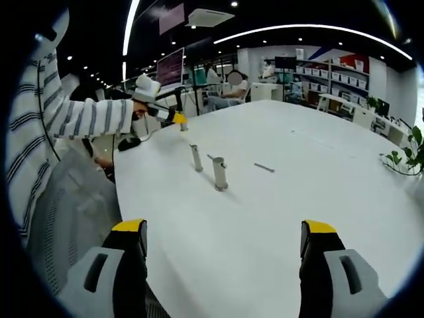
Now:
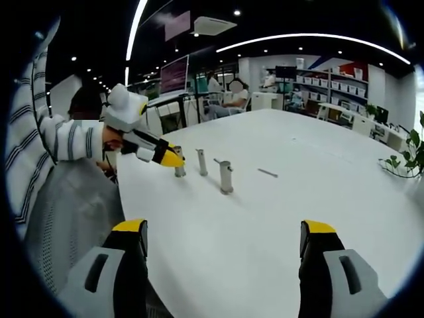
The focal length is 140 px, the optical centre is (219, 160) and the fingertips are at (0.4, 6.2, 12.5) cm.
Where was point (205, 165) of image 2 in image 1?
[199, 161]
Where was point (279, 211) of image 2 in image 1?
[275, 209]
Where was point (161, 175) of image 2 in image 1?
[158, 171]
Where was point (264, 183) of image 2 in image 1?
[260, 179]
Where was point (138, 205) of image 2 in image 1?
[134, 203]
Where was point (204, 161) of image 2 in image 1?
[198, 157]
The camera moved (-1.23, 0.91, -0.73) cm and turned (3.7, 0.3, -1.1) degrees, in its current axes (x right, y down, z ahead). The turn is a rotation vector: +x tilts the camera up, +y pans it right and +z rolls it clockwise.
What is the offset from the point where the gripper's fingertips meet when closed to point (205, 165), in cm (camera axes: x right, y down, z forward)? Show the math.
In image 1: (199, 161)
Lens distortion: small
Without the rotation = (199, 161) rotated by (-3.7, -0.3, 1.1) degrees = (198, 170)
Parallax in x = 198 - 205 = -7 px, too small to triangulate
Depth ~ 31.7 cm
Right of the camera = (x - centre x) * depth / focal length = (205 - 219) * 31.7 / 140 = -3.2 cm
Down from the camera = (y - centre y) * depth / focal length = (165 - 160) * 31.7 / 140 = 1.1 cm
Offset = (right, down, depth) - fingertips = (-3.2, 1.1, 31.7) - (0.4, 6.2, 12.5) = (-3.6, -5.1, 19.2) cm
Between the fingers? no
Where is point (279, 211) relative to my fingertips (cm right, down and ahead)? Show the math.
In image 1: (275, 209)
Lens distortion: too large to triangulate
Depth ~ 21.7 cm
Right of the camera ~ 10.5 cm
Down from the camera ~ 8.8 cm
Offset = (right, down, depth) - fingertips = (10.5, 8.8, 21.7) - (0.4, 6.2, 12.5) = (10.1, 2.6, 9.2) cm
Between the fingers? no
